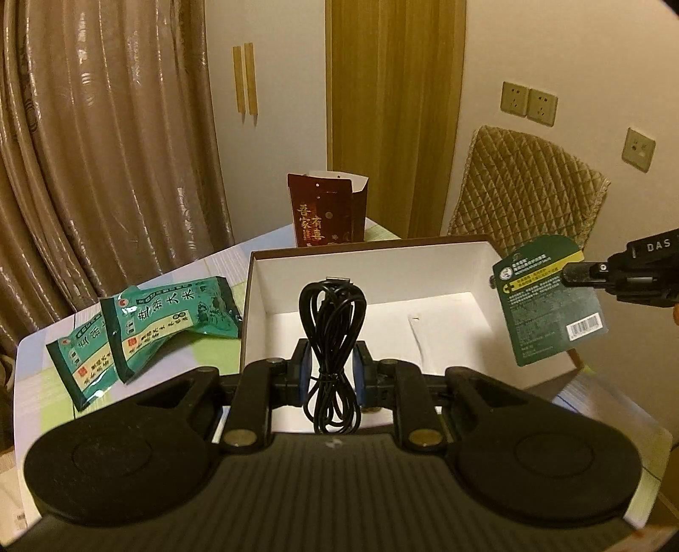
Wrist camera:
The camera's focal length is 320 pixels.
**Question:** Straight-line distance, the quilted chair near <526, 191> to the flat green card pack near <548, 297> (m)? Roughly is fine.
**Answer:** 0.63

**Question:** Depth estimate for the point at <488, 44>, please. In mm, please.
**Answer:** 658

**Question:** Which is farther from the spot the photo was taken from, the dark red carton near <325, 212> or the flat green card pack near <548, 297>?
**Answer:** dark red carton

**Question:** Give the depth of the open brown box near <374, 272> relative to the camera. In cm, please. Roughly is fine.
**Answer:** 43

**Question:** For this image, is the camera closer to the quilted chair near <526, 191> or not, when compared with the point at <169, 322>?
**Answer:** no

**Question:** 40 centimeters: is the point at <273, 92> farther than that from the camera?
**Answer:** yes

